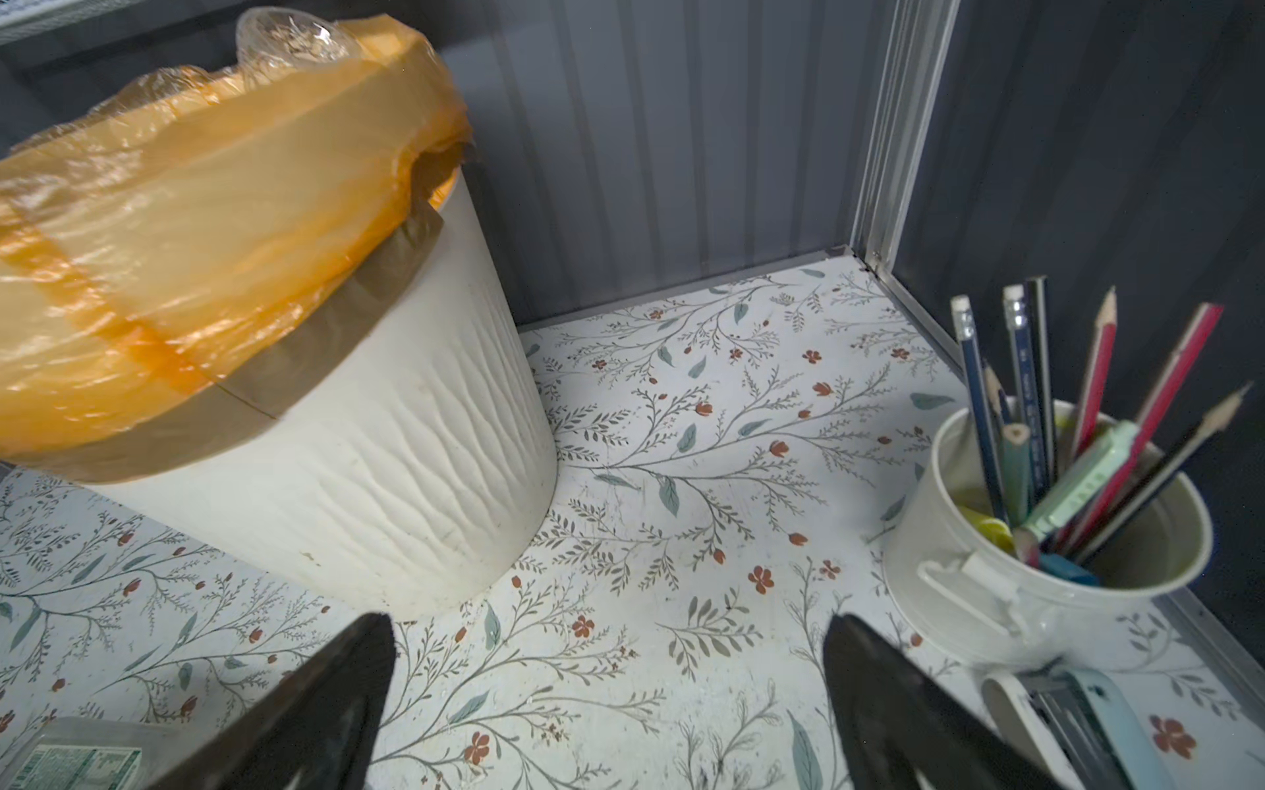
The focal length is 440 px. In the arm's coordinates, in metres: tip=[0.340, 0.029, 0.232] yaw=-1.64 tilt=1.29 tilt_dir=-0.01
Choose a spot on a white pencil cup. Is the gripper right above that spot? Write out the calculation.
White pencil cup: pixel (990, 610)
Going straight down, the gripper lands at: (685, 788)
Gap right in the image ≈ 0.152 m
Gap up in the image ≈ 0.046 m
Image right, in the arm's axes = (cos(yaw), sin(yaw)) = (cos(-1.64), sin(-1.64)) = (-0.069, -0.998)
Image up, in the arm's axes = (-sin(yaw), cos(yaw)) = (0.998, -0.069)
Move = gap right × image right + gap up × image up = 0.152 × (-0.069, -0.998) + 0.046 × (0.998, -0.069) = (0.035, -0.155) m
Goal = tip + move = (0.340, 0.029) + (0.035, -0.155) = (0.375, -0.126) m
Distance to move = √(0.035² + (-0.155)²) = 0.159 m
Lined up (within 0.02 m)? 0.159 ≥ 0.02, so no
